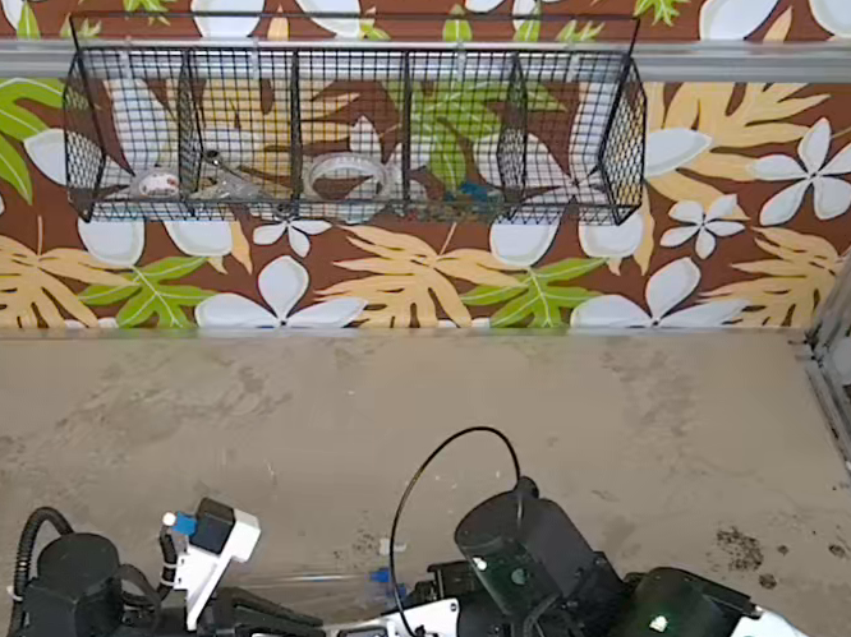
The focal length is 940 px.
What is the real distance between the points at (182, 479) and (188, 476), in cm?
0.8
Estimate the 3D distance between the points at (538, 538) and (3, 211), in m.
0.84
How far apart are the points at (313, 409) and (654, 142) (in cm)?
49.4
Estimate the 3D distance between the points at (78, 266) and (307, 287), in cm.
29.1
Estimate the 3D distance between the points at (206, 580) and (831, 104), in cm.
84.2
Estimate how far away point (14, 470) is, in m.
1.10
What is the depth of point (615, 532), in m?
1.04
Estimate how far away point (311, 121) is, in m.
0.99
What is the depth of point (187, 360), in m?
1.21
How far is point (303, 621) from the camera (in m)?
0.74
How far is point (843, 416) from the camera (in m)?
1.20
